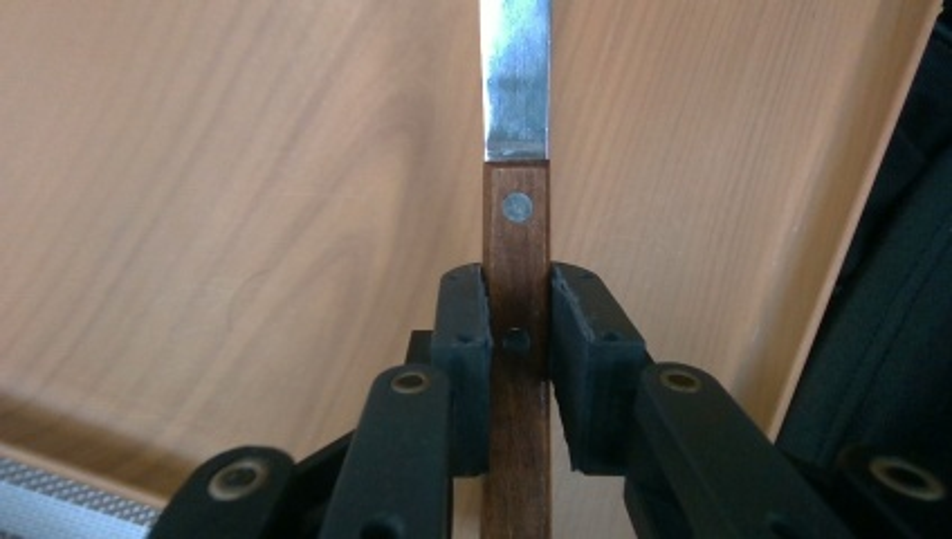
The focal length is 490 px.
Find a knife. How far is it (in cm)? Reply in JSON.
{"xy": [526, 245], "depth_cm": 9.0}
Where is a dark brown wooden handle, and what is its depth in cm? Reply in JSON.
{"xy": [517, 488], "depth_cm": 8.8}
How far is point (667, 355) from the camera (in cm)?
13.9
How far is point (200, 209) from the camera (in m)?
0.124
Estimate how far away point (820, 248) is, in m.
0.138
